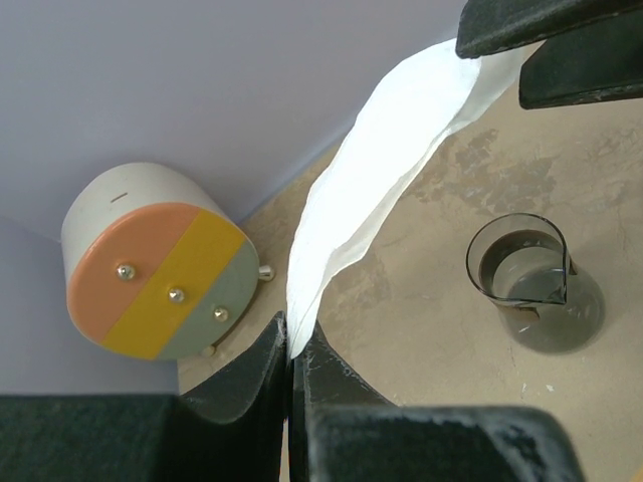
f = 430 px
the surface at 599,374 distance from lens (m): 0.365
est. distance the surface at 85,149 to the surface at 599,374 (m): 0.684
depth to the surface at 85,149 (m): 0.626
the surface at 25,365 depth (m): 0.557
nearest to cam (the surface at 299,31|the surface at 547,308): surface at 547,308
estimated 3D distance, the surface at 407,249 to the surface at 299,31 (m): 0.337
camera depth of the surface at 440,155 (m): 0.571
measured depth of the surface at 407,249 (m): 0.538
